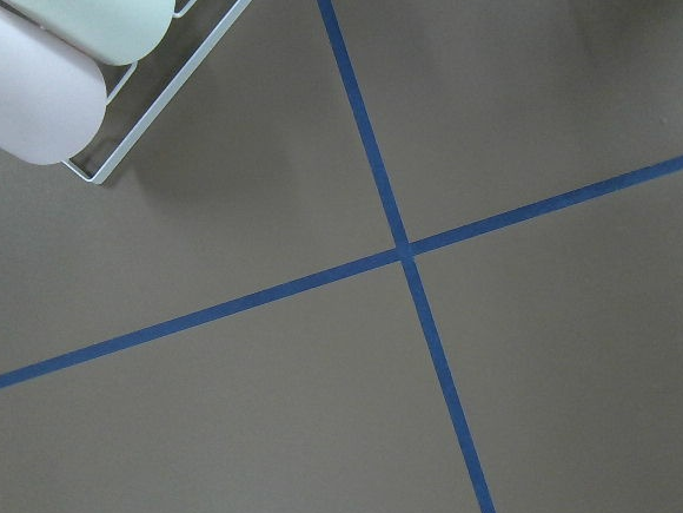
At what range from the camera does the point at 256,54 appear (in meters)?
0.413

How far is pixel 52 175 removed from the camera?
421 millimetres

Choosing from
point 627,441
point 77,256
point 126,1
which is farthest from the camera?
point 77,256

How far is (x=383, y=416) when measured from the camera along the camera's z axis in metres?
0.401

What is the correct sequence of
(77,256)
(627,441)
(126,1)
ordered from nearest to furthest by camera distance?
(126,1)
(627,441)
(77,256)

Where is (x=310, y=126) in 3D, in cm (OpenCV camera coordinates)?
(-2.3, -9.6, 40.9)

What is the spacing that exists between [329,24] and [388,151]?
0.104 metres

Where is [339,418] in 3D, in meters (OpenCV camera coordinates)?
(-0.001, 0.119, 0.403)

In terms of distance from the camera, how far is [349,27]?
40.9cm

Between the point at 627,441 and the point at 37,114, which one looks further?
the point at 627,441

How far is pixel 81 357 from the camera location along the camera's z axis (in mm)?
417

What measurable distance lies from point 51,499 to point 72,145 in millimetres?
272

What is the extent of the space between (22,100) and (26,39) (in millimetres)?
32

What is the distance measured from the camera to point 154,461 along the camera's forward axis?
0.411 meters

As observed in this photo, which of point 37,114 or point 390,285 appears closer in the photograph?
point 37,114

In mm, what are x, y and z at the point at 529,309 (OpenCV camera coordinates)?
(137, 39, 396)

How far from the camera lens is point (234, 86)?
414 mm

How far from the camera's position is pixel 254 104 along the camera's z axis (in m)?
0.412

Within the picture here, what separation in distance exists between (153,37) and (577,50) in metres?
0.292

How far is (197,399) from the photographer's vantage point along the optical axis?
1.345ft

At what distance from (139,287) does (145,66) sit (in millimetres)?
165

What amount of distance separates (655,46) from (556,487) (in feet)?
1.074
